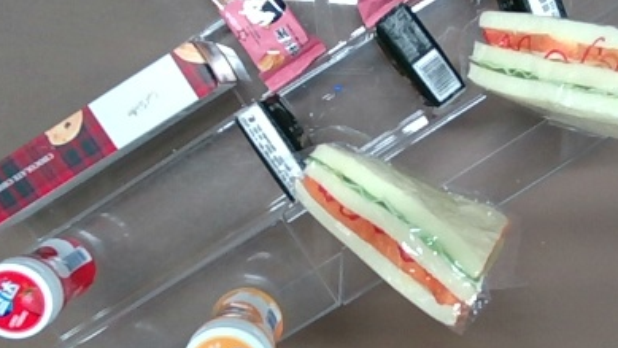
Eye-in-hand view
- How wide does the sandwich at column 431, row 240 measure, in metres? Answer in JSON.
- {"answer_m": 0.06}
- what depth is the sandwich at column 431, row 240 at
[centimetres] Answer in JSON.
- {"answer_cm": 35}
